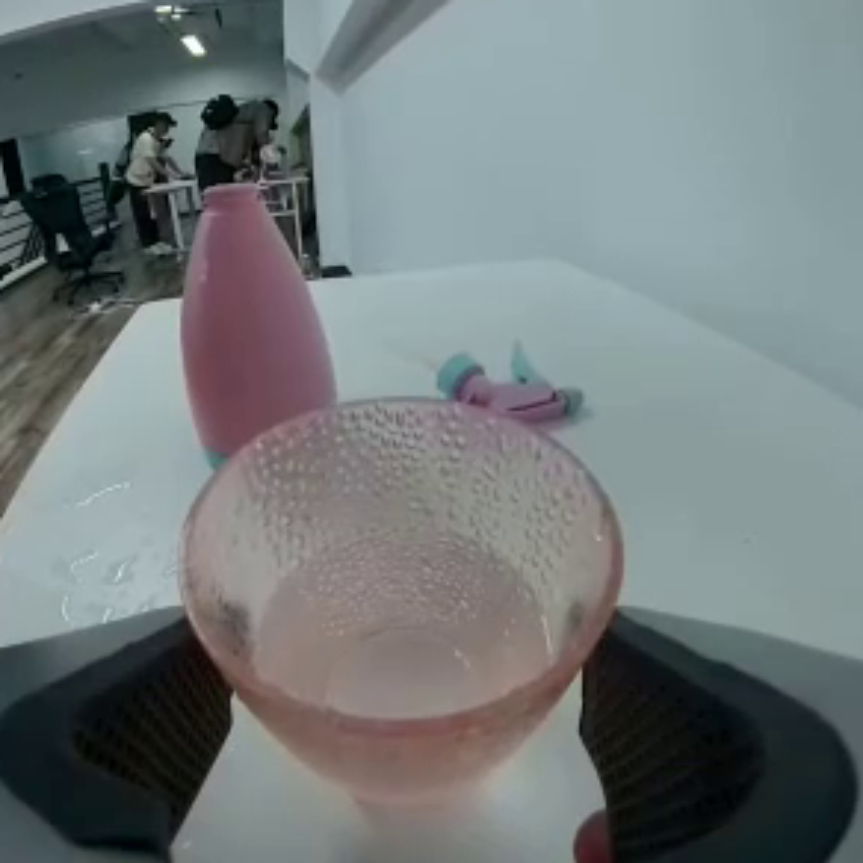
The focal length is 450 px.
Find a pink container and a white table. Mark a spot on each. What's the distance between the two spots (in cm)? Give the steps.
Pink container: at (252, 338), depth ≈ 20.8 cm
White table: at (701, 444), depth ≈ 25.4 cm
Difference in the image plane ≈ 27.1 cm
Depth difference = 25.4 − 20.8 = 4.6 cm
Straight-line distance = √(difference in the image plane² + depth difference²) = √(27.1² + 4.6²) = 27.5 cm
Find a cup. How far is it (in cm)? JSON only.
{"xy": [400, 586], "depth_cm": 10.3}
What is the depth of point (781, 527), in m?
0.188
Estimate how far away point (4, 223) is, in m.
3.498
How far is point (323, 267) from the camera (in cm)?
364.0
